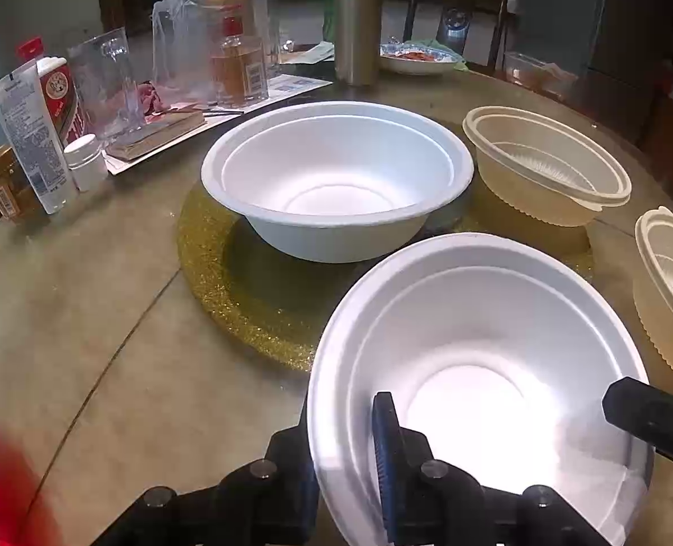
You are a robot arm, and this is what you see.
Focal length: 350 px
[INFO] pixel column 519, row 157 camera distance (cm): 28.5
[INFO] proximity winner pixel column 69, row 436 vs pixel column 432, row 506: pixel column 432, row 506
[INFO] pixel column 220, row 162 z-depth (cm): 19.1
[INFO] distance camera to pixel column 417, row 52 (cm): 53.0
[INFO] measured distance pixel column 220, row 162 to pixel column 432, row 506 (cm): 19.4
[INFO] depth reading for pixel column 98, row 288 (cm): 23.2
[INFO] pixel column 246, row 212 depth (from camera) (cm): 14.6
